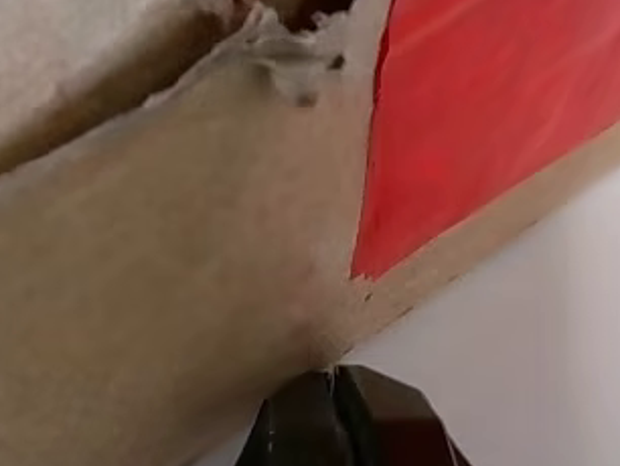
1. What's the camera's distance to pixel (292, 359)? Tell me briefly.
The camera depth at pixel (292, 359) is 0.08 meters.
2. What's the camera's distance to pixel (584, 189)? Tell me briefly.
The camera depth at pixel (584, 189) is 0.11 meters.
3. What's the camera's distance to the tape located at (531, 21)? Answer in a sentence.
The camera depth at the tape located at (531, 21) is 0.07 meters.
